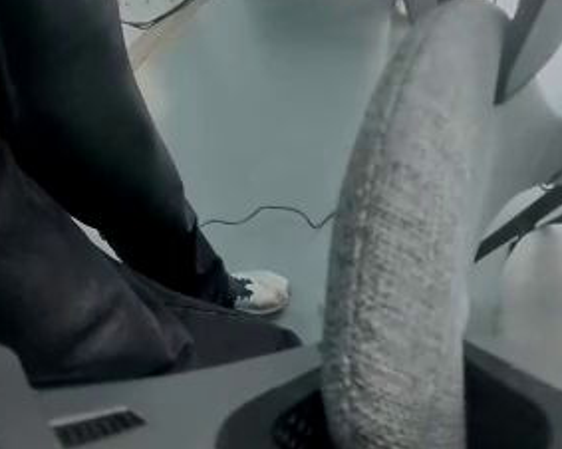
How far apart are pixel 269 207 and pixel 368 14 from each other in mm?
1453

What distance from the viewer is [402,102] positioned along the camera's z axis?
0.071 m

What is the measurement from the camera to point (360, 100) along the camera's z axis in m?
1.233

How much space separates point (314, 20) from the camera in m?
1.641

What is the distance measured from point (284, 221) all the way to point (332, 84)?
0.728m

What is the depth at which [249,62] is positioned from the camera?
1537 mm

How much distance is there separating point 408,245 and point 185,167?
1303 millimetres

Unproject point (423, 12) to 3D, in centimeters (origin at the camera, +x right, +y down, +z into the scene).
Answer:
(5.3, -9.2, 9.9)

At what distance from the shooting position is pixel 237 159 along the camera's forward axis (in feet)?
4.024

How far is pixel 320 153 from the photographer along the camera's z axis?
1142 mm

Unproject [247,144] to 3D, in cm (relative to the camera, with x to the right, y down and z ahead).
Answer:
(-14.7, -32.0, 125.4)

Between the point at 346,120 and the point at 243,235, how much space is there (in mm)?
619

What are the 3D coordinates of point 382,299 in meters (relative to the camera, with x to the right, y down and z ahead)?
(0.021, 0.017, 0.062)

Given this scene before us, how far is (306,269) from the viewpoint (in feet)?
3.141

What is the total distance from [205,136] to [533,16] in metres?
1.368

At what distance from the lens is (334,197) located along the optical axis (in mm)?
1041

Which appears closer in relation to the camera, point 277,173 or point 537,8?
point 537,8

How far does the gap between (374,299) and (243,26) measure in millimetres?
2116

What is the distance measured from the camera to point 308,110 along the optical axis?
4.161 feet
